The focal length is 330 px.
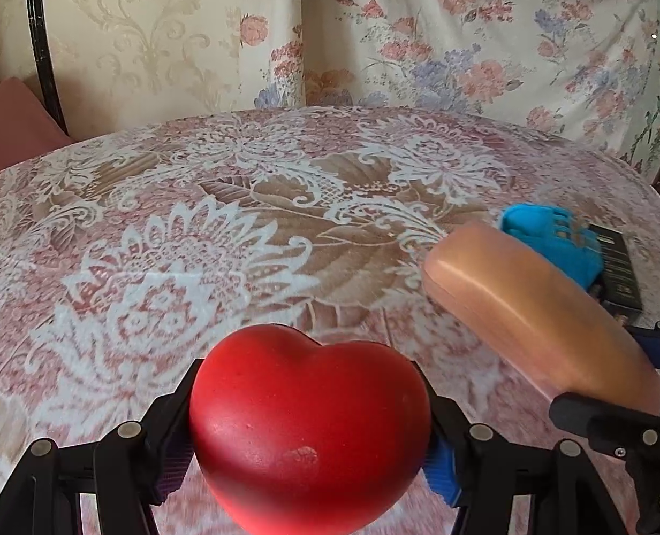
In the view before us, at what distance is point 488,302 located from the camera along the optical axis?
4.74 inches

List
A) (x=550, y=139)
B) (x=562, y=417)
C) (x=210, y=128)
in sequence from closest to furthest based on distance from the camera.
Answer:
(x=562, y=417), (x=210, y=128), (x=550, y=139)

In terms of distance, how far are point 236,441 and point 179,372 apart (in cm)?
9.8

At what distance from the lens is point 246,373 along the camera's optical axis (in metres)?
0.07

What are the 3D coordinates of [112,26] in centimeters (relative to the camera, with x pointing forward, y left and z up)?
(42.2, 42.4, 50.0)

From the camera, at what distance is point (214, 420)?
0.07 meters

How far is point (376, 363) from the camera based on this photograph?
0.07m

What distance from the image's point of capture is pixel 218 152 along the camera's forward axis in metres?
0.29

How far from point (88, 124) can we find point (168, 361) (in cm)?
72.8

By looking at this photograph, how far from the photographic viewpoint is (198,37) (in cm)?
50.5

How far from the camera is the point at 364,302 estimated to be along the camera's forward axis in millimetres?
187

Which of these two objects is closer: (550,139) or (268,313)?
(268,313)

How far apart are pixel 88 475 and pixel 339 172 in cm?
27.3

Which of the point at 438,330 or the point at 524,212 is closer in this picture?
the point at 438,330

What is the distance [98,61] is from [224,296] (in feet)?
2.24

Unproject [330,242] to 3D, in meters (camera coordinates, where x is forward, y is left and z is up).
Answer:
(0.218, 0.000, 0.017)

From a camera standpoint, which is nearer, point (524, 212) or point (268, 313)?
point (268, 313)

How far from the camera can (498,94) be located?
0.62 metres

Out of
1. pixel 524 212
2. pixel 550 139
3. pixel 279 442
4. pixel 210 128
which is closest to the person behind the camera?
pixel 279 442

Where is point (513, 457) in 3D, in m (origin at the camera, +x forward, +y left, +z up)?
(0.063, -0.047, -0.046)

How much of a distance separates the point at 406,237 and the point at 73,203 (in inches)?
11.35

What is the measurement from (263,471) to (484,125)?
0.52m

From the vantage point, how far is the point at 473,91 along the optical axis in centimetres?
61.5
